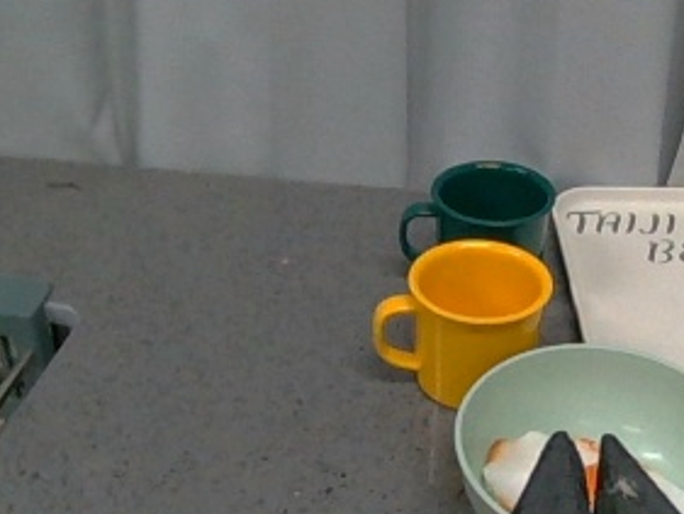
Does the point at (346, 266) or the point at (380, 425) sit farther from the camera? Reply in plain English.
=> The point at (346, 266) is further away.
Does the point at (93, 281) or the point at (402, 454) sit farther from the camera? Reply in plain English.
=> The point at (93, 281) is further away.
Does the point at (412, 303) or the point at (634, 115) sit farther from the camera? Reply in plain English.
=> The point at (634, 115) is further away.
Find the distance between the point at (290, 437) and the camera. Roughly is fine. Reply in plain English.
=> 522 mm.
For the log: distance between the point at (346, 266) and the point at (290, 437)? Roughly is fine. Reply in plain English.
=> About 174 mm, straight-line.
The point at (380, 425) and the point at (93, 281): distance? Roughly is fine. Reply in plain English.
=> Approximately 238 mm.
Not the pixel distance, the real one: how far is the point at (634, 115) from the point at (412, 303)? Roughly is fine. Reply in plain English.
=> It's about 277 mm.
